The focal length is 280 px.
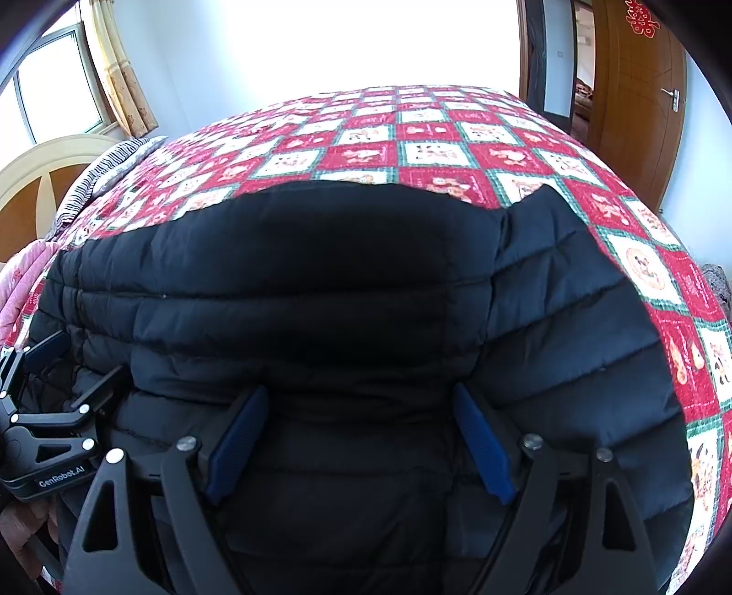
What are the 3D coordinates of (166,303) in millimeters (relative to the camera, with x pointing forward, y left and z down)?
(109, 92, -3)

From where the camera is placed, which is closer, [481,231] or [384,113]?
[481,231]

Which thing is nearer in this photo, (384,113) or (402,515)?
(402,515)

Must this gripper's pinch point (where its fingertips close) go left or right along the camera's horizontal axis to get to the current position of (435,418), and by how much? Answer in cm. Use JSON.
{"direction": "right", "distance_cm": 3.1}

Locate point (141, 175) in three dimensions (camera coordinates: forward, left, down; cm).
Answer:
(59.9, 69.3, -42.7)

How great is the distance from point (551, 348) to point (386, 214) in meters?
0.086

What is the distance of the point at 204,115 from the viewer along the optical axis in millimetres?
1392

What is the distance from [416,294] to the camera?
0.103 meters

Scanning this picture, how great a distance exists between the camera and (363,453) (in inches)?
4.07

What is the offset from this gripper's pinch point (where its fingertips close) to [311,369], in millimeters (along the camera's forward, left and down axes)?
(-19, 21, -13)

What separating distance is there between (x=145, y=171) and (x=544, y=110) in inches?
145.04

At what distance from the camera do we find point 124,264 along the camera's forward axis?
108mm

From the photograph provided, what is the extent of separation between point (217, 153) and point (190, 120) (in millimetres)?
1690

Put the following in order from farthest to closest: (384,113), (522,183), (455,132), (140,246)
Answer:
(384,113)
(455,132)
(522,183)
(140,246)

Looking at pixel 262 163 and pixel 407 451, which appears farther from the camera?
pixel 262 163

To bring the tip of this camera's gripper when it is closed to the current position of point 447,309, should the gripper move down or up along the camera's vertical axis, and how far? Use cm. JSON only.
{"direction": "up", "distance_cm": 3.7}

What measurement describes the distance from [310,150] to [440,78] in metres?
1.560

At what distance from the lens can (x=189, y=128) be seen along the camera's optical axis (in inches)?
57.41

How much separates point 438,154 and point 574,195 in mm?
174

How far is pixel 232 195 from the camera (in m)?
0.303

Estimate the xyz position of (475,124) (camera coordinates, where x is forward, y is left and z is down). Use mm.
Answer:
(372, -199, -321)

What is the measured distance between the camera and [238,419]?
85mm

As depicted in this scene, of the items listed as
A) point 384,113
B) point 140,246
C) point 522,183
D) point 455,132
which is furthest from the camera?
point 384,113

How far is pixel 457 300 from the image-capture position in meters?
0.103

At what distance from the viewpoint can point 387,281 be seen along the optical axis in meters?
0.102

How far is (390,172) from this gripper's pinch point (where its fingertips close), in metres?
0.245

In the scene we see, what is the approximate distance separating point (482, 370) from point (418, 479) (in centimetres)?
5.2
